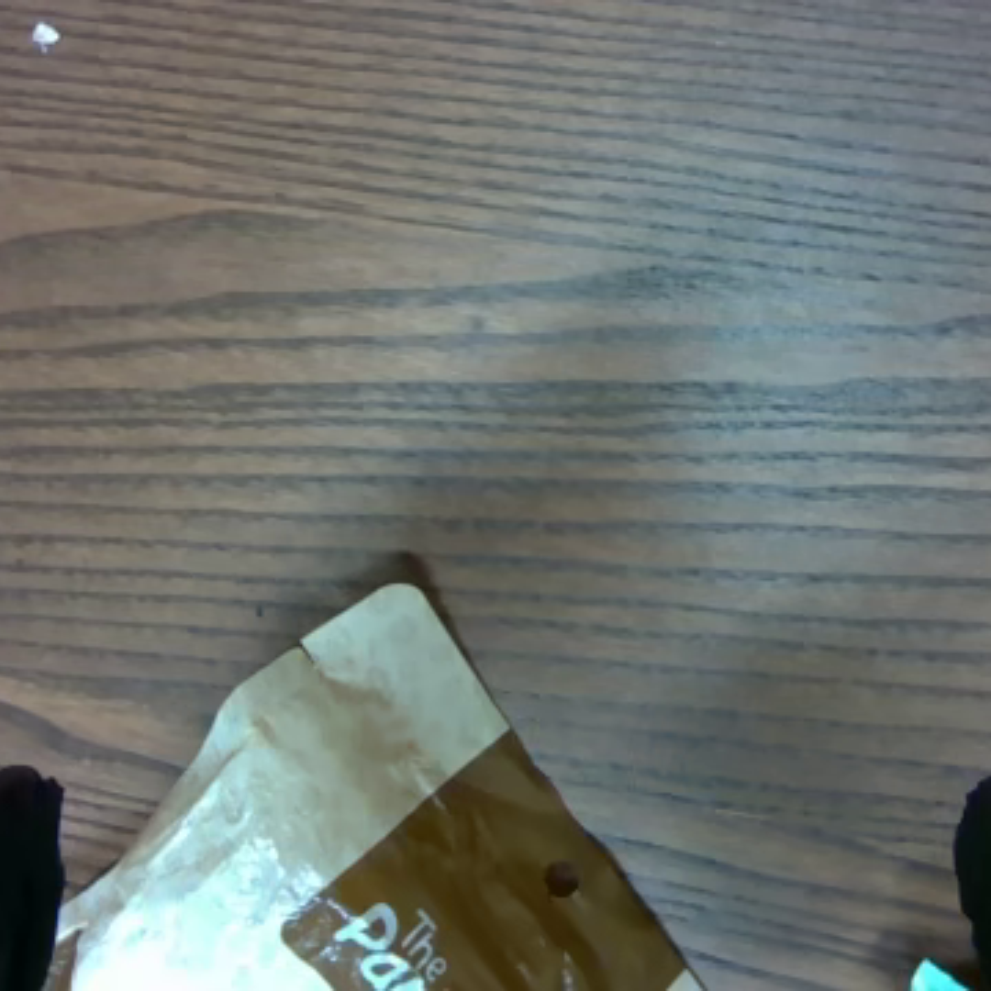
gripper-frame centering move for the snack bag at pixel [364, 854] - 0.03 metres left; 0.07 metres down
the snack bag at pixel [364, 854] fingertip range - 0.10 metres
